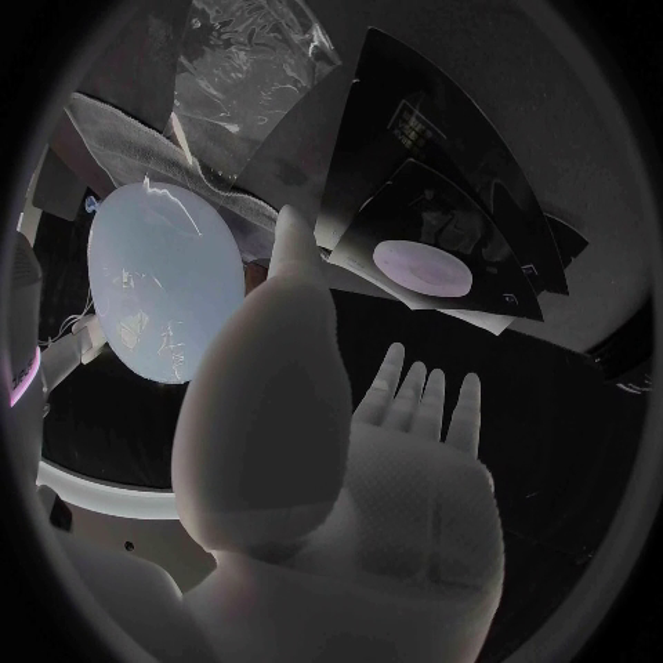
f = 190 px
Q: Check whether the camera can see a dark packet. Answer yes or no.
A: Yes.
